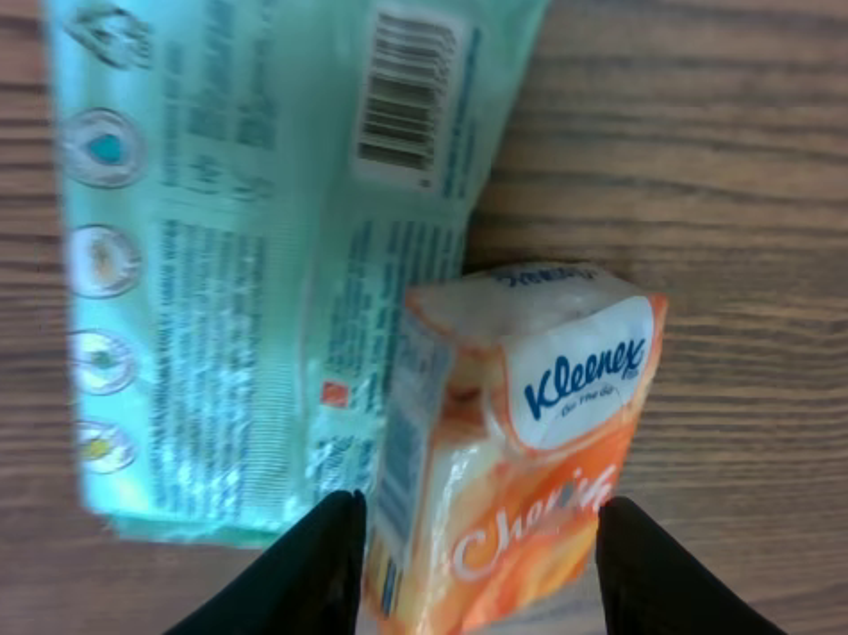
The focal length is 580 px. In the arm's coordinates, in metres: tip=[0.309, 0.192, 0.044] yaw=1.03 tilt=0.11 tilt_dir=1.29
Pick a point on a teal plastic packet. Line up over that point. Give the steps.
Teal plastic packet: pixel (279, 118)
Spot straight below the gripper: (482, 507)
Error right in the picture ≈ -0.031 m
Error up in the picture ≈ 0.061 m
Picture right, in the arm's axes = (cos(yaw), sin(yaw)) = (cos(1.03), sin(1.03)) = (0.515, 0.857)
Picture up, in the arm's axes = (-sin(yaw), cos(yaw)) = (-0.857, 0.515)
Move = error right × picture right + error up × picture up = -0.031 × (0.515, 0.857) + 0.061 × (-0.857, 0.515) = (-0.068, 0.005) m
Goal = tip + move = (0.309, 0.192) + (-0.068, 0.005) = (0.241, 0.197) m
Length of the move = √((-0.068)² + 0.005²) = 0.068 m
Lined up already (within 0.02 m)? 0.068 ≥ 0.02, so no
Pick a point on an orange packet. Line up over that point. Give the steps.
Orange packet: pixel (529, 346)
Spot straight below the gripper: (482, 507)
Error right in the picture ≈ 0.009 m
Error up in the picture ≈ 0.028 m
Picture right, in the arm's axes = (cos(yaw), sin(yaw)) = (cos(1.03), sin(1.03)) = (0.515, 0.857)
Picture up, in the arm's axes = (-sin(yaw), cos(yaw)) = (-0.857, 0.515)
Move = error right × picture right + error up × picture up = 0.009 × (0.515, 0.857) + 0.028 × (-0.857, 0.515) = (-0.019, 0.022) m
Goal = tip + move = (0.309, 0.192) + (-0.019, 0.022) = (0.290, 0.214) m
Length of the move = √((-0.019)² + 0.022²) = 0.029 m
Lined up already (within 0.02 m)? 0.029 ≥ 0.02, so no
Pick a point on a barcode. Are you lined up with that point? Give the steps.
Barcode: pixel (406, 102)
Spot straight below the gripper: (482, 507)
Error right in the picture ≈ -0.010 m
Error up in the picture ≈ 0.063 m
Picture right, in the arm's axes = (cos(yaw), sin(yaw)) = (cos(1.03), sin(1.03)) = (0.515, 0.857)
Picture up, in the arm's axes = (-sin(yaw), cos(yaw)) = (-0.857, 0.515)
Move = error right × picture right + error up × picture up = -0.010 × (0.515, 0.857) + 0.063 × (-0.857, 0.515) = (-0.059, 0.024) m
Goal = tip + move = (0.309, 0.192) + (-0.059, 0.024) = (0.250, 0.216) m
Length of the move = √((-0.059)² + 0.024²) = 0.064 m
Lined up (within 0.02 m)? 0.064 ≥ 0.02, so no
